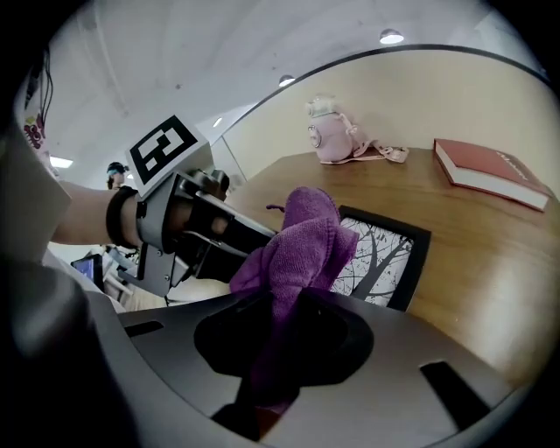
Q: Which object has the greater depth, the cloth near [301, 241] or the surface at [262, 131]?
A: surface at [262, 131]
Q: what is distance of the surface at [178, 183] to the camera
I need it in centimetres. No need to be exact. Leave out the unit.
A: 7
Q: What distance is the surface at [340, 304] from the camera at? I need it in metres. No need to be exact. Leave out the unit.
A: 0.07
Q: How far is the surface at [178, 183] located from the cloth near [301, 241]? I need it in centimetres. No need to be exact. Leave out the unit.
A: 10
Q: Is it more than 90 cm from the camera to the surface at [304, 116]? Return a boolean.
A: false
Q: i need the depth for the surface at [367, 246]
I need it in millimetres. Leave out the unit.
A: 120
